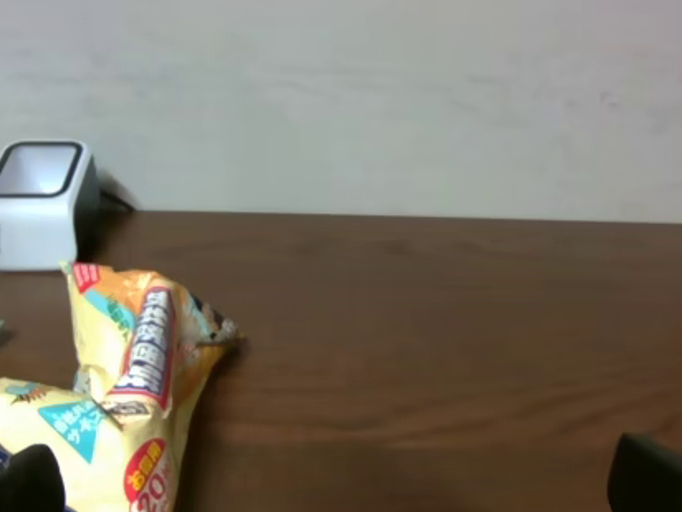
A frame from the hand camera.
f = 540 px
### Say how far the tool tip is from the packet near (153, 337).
About 19.8 cm.

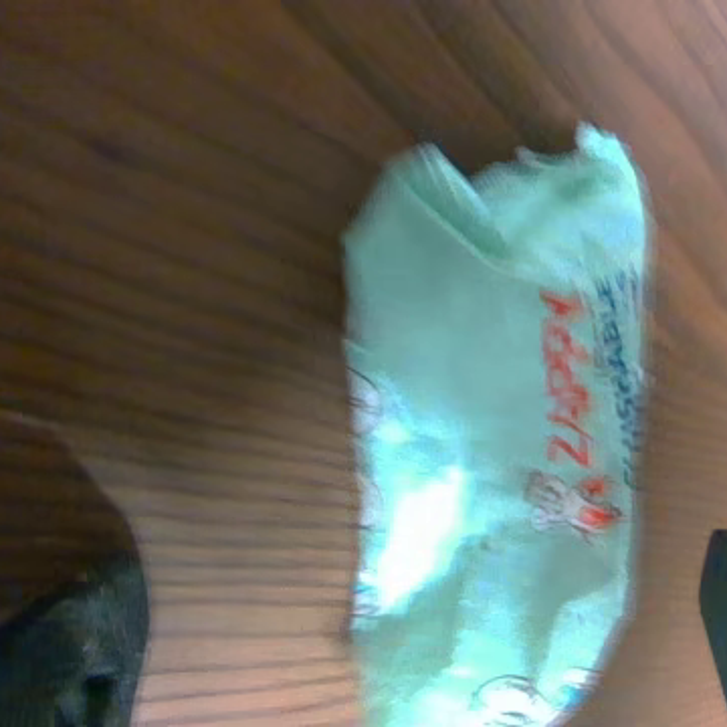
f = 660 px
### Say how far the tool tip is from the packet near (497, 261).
About 5.3 cm.

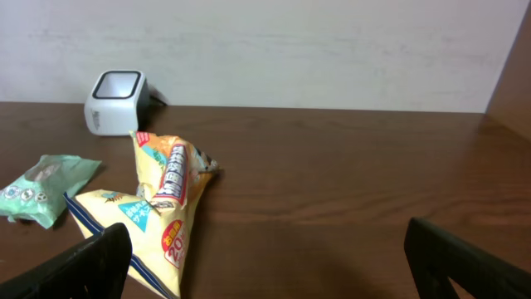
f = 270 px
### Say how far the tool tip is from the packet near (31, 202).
About 31.7 cm.

